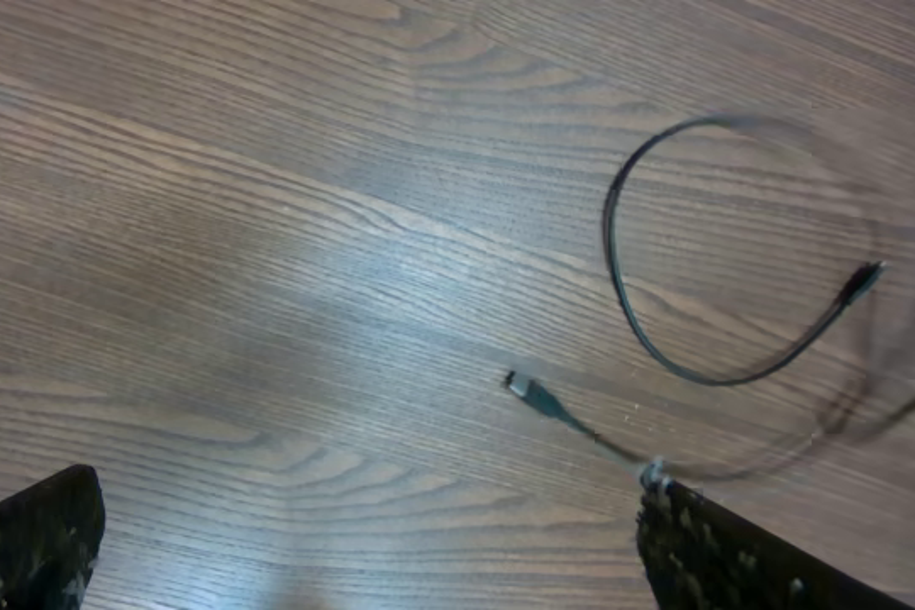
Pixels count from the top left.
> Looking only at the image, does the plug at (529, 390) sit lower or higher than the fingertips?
higher
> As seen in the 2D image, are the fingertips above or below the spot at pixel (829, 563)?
above
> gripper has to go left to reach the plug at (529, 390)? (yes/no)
no
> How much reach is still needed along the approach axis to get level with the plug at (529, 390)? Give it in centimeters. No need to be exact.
24
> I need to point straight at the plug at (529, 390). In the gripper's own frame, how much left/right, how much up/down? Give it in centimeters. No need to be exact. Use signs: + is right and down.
[10, 14]
